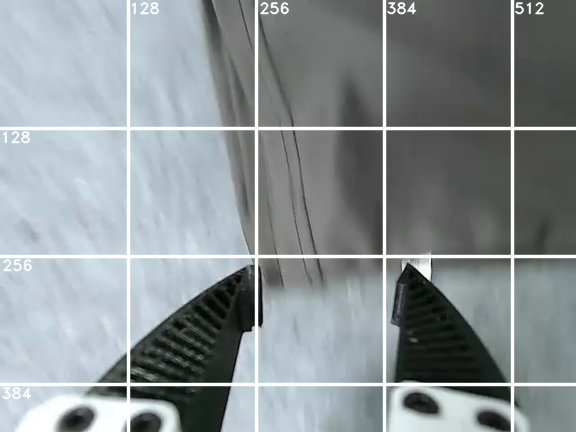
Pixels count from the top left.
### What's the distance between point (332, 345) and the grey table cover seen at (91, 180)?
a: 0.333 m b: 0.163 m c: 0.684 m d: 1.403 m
b

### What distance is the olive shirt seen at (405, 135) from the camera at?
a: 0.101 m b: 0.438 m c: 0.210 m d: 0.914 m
c

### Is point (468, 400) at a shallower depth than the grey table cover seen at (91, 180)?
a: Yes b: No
a

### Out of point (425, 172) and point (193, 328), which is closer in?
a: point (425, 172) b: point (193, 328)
b

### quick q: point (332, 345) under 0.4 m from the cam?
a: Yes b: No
a

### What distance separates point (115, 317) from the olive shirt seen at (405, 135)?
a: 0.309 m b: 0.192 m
b

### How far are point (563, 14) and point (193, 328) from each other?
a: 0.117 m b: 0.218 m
b

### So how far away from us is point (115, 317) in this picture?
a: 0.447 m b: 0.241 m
b

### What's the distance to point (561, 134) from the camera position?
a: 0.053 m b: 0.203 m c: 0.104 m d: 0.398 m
b

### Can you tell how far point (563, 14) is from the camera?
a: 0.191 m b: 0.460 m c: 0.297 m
a

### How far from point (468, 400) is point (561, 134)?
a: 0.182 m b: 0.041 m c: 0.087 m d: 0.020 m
a

